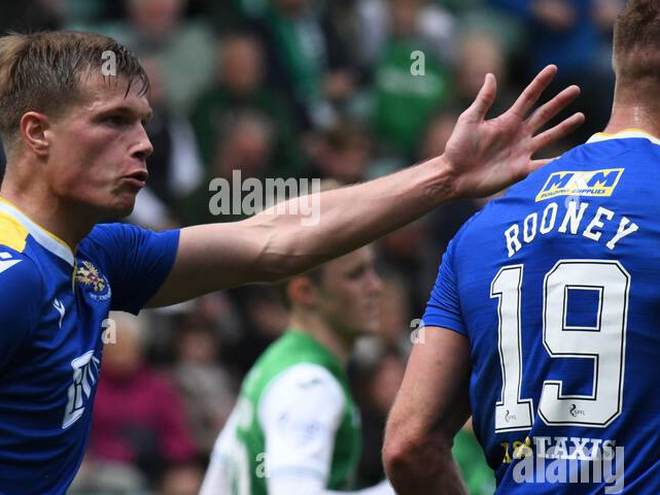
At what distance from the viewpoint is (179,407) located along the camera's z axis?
1125cm

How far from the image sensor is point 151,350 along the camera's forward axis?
1169 centimetres

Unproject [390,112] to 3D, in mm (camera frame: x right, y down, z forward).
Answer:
(380, -841, 13182)

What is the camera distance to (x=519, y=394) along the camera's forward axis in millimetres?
4930

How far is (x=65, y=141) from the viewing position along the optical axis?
203 inches

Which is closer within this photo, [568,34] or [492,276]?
[492,276]

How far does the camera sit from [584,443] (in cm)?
483

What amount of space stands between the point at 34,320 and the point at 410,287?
282 inches

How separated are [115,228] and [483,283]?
1049 mm

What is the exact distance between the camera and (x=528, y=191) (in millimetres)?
5072

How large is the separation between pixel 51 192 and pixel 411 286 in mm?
6980

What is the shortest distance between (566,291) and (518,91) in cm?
880

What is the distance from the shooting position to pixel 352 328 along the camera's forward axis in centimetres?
685

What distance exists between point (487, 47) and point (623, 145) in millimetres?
8428

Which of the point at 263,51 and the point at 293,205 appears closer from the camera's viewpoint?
the point at 293,205

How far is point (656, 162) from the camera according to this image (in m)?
4.95

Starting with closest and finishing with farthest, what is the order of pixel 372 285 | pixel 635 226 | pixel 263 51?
pixel 635 226
pixel 372 285
pixel 263 51

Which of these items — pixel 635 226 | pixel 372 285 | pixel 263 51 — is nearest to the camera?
pixel 635 226

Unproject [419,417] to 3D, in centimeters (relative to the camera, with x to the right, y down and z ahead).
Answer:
(22, 41, 513)

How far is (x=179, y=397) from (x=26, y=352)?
251 inches

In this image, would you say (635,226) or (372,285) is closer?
(635,226)

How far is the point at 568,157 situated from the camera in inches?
201

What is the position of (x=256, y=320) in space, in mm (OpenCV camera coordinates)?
(-410, 408, 11798)
